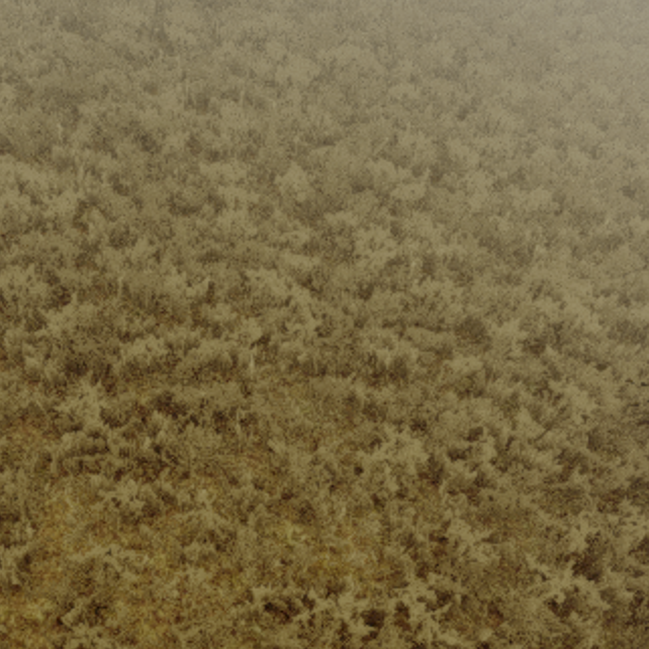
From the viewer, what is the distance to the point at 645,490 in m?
7.10

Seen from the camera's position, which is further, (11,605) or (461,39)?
(461,39)

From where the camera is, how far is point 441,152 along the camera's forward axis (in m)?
11.5

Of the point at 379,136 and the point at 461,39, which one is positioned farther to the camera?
the point at 461,39

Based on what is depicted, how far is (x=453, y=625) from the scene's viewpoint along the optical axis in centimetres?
578

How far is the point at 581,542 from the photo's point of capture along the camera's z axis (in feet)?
19.9

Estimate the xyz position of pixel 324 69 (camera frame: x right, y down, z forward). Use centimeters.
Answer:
(-7, -463, 1309)

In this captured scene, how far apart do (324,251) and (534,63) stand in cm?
789

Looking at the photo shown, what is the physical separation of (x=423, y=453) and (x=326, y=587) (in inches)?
65.0

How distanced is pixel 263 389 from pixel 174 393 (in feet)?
3.69

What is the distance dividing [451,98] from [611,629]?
32.2 ft

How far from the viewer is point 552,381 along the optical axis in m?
7.70

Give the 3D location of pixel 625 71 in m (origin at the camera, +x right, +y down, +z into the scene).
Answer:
(6.41, -5.24, 15.52)

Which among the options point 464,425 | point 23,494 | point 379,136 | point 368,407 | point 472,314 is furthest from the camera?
point 379,136

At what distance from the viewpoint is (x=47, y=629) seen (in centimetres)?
499

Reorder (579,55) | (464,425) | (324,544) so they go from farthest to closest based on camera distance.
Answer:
(579,55)
(464,425)
(324,544)

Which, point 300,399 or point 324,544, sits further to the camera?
point 300,399

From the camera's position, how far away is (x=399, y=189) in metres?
10.2

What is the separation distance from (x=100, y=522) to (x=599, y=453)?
5724 mm

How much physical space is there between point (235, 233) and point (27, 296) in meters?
2.84

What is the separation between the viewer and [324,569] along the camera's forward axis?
19.5 ft

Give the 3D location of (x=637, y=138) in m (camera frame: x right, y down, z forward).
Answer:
(5.84, -3.34, 13.39)

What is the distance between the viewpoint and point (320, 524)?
6.03 meters
